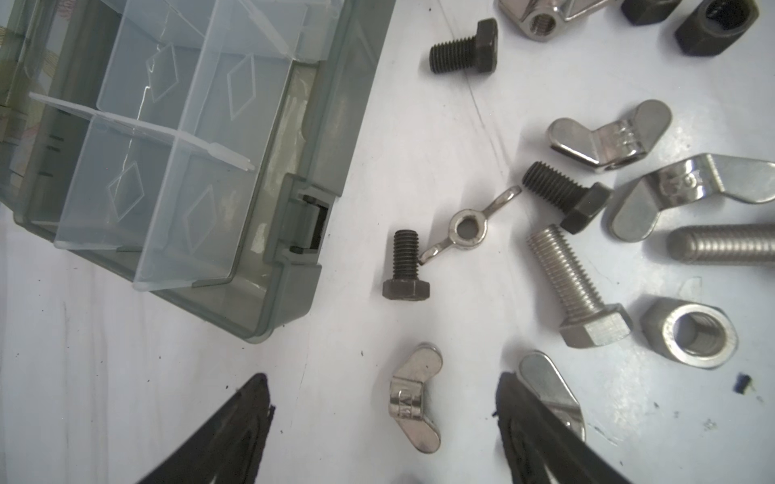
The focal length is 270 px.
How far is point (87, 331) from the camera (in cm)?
21.6
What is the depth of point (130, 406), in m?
0.20
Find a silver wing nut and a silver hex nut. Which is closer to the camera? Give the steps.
Silver wing nut: pixel (415, 404), depth ≈ 13.4 cm
Silver hex nut: pixel (691, 335), depth ≈ 11.2 cm
Comparison: 11.2 < 13.4
Answer: silver hex nut
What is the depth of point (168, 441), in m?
0.19
